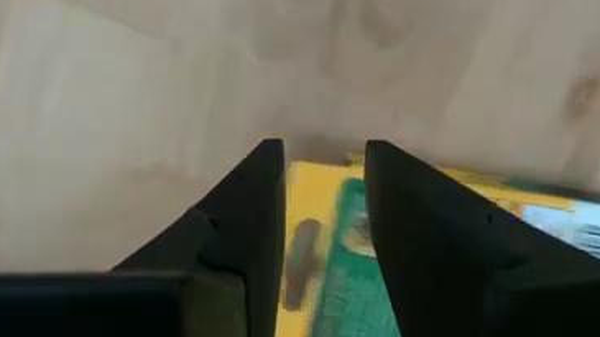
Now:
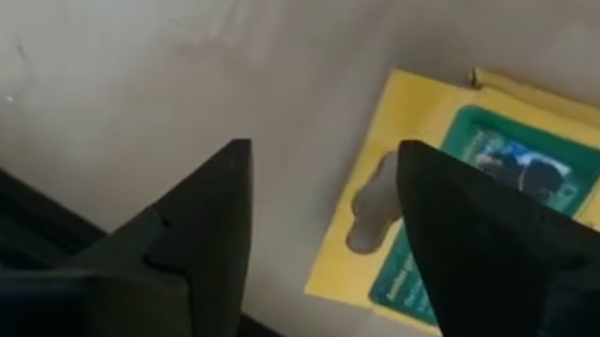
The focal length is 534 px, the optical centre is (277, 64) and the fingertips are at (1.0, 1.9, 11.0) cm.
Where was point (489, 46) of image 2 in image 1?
[353, 134]
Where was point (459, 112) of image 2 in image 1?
[341, 184]
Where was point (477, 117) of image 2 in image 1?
[353, 185]
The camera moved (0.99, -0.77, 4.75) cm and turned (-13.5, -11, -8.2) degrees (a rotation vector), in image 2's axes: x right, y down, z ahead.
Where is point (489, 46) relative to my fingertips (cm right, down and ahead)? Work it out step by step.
In image 1: (353, 134)
Lens distortion: small
With the camera's turn undone = (353, 134) rotated by (13.5, 11, 8.2) degrees = (459, 26)
Parallax in x = 459 - 489 = -30 px
Pixels from centre = 459 - 277 = 182 px
Depth = (focal length * move right - pixels from centre * move ahead) / parallax = (534 * 0.99 - 182 * 4.75) / (-30) = (528.66 - 864.5) / (-30) = -335.84 / (-30) = 11.2 cm
Right of the camera = (x - centre x) * depth / focal length = (489 - 277) * 11.2 / 534 = 4.4 cm
Down from the camera = (y - centre y) * depth / focal length = (46 - 64) * 11.2 / 534 = -0.4 cm
From the fingertips = (right, down, depth) - fingertips = (4.4, -0.4, 11.2) - (1.0, 1.9, 11.0) = (3.4, -2.3, 0.2) cm
Between the fingers? no
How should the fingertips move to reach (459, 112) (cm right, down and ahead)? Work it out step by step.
In image 1: (341, 184)
Lens distortion: small
With the camera's turn undone = (341, 184) rotated by (13.5, 11, 8.2) degrees = (436, 74)
Parallax in y = 74 - 112 = -38 px
Pixels from centre = 74 - 64 = 10 px
Depth = (focal length * move down - pixels from centre * move ahead) / parallax = (534 * (-0.77) - 10 * 4.75) / (-38) = (-411.18 - 47.5) / (-38) = -458.68 / (-38) = 12.1 cm
Right of the camera = (x - centre x) * depth / focal length = (459 - 277) * 12.1 / 534 = 4.1 cm
Down from the camera = (y - centre y) * depth / focal length = (112 - 64) * 12.1 / 534 = 1.1 cm
From the fingertips = (right, down, depth) - fingertips = (4.1, 1.1, 12.1) - (1.0, 1.9, 11.0) = (3.1, -0.8, 1.1) cm
Between the fingers? maybe
